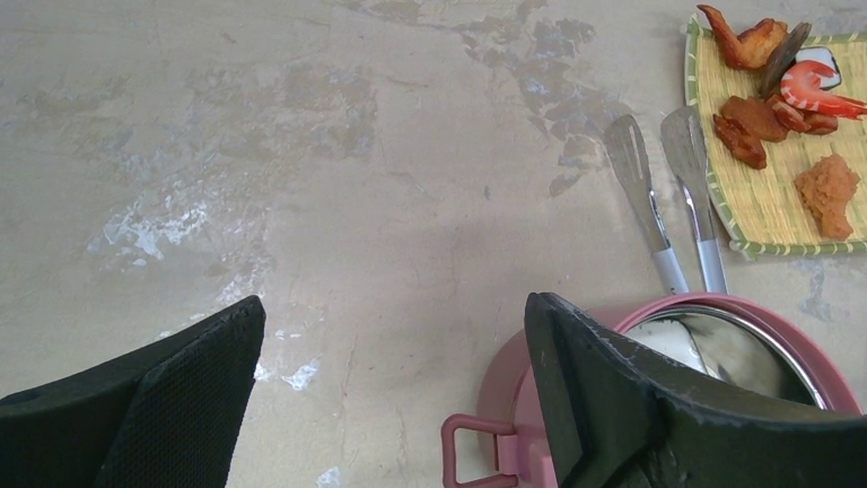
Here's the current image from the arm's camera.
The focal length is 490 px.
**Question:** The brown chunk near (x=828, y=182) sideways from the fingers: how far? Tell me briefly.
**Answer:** Best guess: 342 millimeters right.

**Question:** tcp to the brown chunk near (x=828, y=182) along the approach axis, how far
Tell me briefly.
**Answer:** 209 millimeters along the approach axis.

